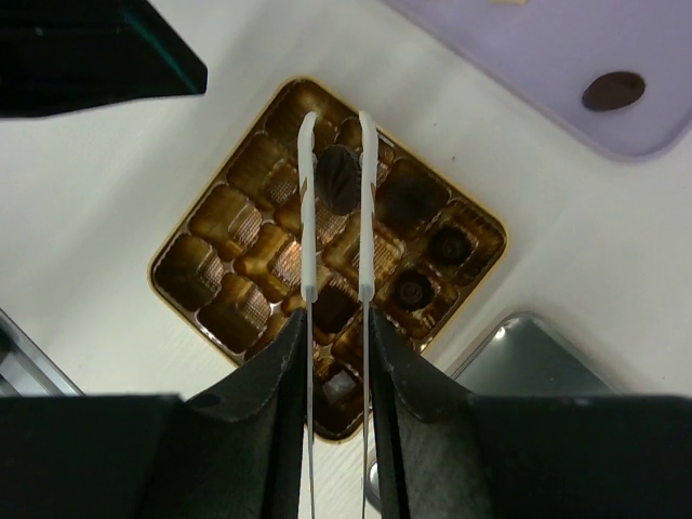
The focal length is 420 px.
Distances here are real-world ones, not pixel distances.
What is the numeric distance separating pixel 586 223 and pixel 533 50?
0.427 feet

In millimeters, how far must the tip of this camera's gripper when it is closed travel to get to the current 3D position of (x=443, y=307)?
143

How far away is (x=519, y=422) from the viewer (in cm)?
3.4

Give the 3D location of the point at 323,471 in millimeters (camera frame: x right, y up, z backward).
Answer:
(-16, -163, -324)

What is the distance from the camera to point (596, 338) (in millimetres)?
296

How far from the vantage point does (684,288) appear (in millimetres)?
288

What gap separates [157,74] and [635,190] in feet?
1.005

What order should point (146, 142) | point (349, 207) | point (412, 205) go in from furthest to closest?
point (146, 142)
point (412, 205)
point (349, 207)

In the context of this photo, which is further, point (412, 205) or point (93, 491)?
point (412, 205)

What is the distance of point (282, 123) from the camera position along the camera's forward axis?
0.290m

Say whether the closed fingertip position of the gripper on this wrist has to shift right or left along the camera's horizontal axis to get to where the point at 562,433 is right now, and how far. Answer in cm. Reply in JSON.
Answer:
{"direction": "right", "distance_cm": 1.9}

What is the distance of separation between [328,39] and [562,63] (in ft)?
0.569

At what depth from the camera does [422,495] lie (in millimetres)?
63

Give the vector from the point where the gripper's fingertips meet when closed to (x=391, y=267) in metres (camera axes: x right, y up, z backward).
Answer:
(0.035, 0.016, -0.145)

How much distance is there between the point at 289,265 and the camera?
0.315 meters

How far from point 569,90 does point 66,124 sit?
40.4cm

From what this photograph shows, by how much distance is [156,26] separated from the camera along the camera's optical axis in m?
0.148

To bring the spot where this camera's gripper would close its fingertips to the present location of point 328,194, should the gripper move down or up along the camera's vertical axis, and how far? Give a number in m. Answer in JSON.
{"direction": "up", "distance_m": 0.054}

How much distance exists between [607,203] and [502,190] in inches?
2.85

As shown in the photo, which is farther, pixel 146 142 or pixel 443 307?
pixel 146 142

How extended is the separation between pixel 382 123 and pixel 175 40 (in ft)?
0.619

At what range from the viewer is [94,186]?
35.5 centimetres

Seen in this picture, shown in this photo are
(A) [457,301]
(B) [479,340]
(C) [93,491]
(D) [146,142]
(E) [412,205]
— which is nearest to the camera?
(C) [93,491]

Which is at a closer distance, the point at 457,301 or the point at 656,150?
the point at 457,301

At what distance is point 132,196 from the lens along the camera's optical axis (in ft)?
1.148

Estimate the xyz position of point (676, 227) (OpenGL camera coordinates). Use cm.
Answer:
(23.0, 2.3, -28.9)

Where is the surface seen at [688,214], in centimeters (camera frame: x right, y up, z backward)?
(23.7, 3.2, -28.8)
